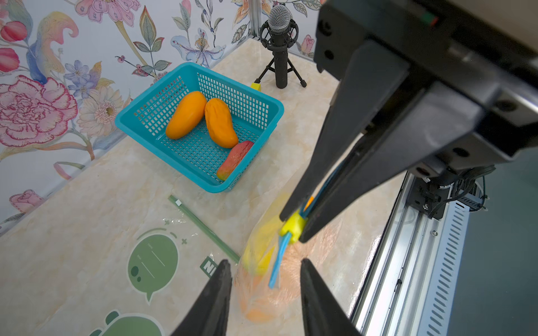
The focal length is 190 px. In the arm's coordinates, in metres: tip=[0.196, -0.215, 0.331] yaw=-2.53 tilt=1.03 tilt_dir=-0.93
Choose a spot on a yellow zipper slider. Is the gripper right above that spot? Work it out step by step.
Yellow zipper slider: pixel (292, 228)
Where the gripper would land: (274, 284)
Error right in the image ≈ 0.014 m
Error up in the image ≈ 0.018 m
Image right, in the arm's axes = (cos(yaw), sin(yaw)) = (cos(-2.53), sin(-2.53)) = (-0.819, -0.574)
Image up, in the arm's axes = (-sin(yaw), cos(yaw)) = (0.574, -0.819)
Move = error right × image right + error up × image up = 0.014 × (-0.819, -0.574) + 0.018 × (0.574, -0.819) = (-0.001, -0.023) m
Target = tip + move = (0.196, -0.215) + (-0.001, -0.023) = (0.195, -0.238) m
Length of the move = √((-0.001)² + (-0.023)²) = 0.023 m
Lined up (within 0.02 m)? 0.023 ≥ 0.02, so no
